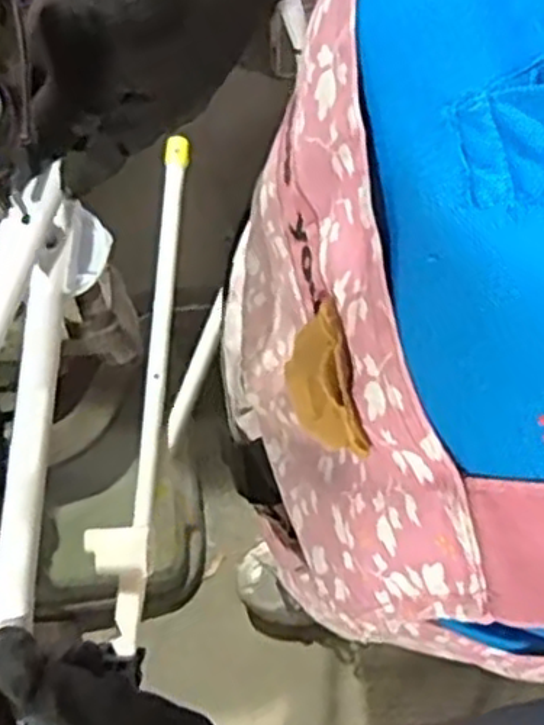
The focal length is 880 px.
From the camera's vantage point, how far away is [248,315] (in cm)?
42.0

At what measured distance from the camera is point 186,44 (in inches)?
13.08

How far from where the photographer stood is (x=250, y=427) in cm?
50.0

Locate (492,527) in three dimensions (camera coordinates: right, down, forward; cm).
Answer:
(5.4, 4.0, 21.9)

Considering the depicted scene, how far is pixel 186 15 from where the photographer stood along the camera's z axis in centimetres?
32.5

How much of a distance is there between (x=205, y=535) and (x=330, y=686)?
286mm

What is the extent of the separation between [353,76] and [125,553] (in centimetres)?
40.4

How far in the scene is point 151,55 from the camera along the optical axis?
1.080 ft

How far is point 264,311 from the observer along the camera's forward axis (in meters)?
0.405

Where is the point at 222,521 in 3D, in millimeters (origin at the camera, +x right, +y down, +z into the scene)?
(-75, 239, 1381)

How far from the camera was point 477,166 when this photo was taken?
21.3 centimetres

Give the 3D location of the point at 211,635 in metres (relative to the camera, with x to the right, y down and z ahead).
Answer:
(-0.090, 0.401, 1.349)

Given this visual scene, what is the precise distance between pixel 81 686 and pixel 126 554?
19.8 cm

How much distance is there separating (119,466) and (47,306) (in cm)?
95.8

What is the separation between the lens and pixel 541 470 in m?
0.205

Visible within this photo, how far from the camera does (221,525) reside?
1380 millimetres
